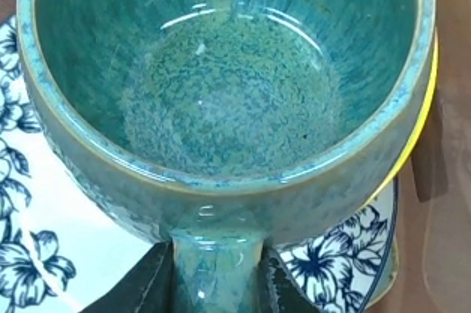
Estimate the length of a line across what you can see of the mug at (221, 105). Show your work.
True span ≈ 8.6 cm
Endpoints: (76, 177), (434, 1)
Apparent span = √((434 - 76)² + (177 - 1)²) = 399 px
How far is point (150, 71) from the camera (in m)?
0.173
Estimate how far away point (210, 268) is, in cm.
12.5
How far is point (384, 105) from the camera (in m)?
0.120
